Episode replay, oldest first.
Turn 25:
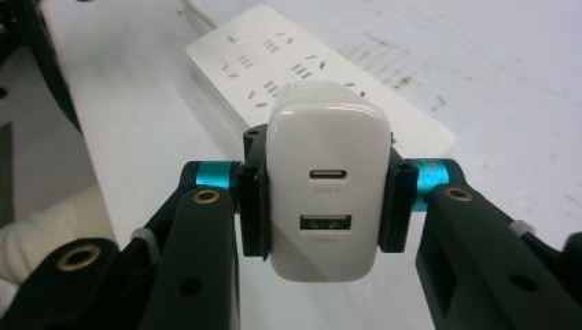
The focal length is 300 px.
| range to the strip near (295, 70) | 8.6 inches |
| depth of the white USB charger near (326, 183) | 3.3 inches |
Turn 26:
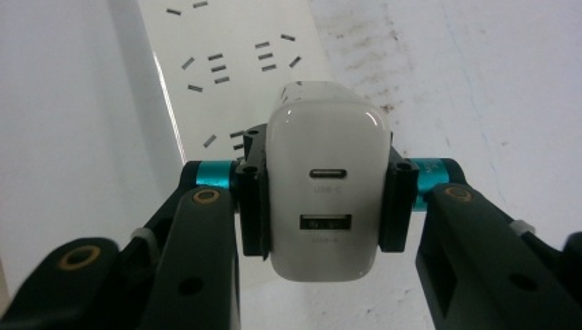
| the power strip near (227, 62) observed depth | 6.1 inches |
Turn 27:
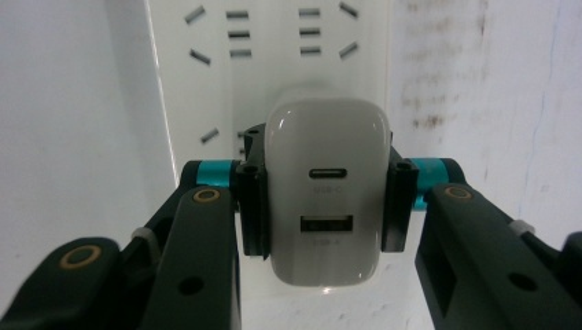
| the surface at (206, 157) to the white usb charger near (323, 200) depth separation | 1.4 inches |
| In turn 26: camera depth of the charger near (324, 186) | 3.1 inches |
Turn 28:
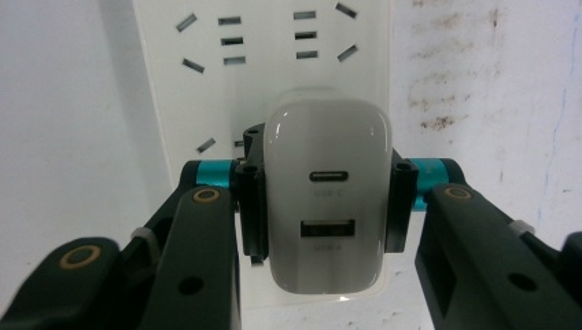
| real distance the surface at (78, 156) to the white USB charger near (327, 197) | 4.9 inches |
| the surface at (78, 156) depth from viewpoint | 5.4 inches |
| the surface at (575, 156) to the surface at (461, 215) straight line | 5.7 inches |
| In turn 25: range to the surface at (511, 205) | 6.7 inches |
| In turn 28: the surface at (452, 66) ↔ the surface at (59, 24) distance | 6.7 inches |
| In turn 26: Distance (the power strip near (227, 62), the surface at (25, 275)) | 6.5 inches |
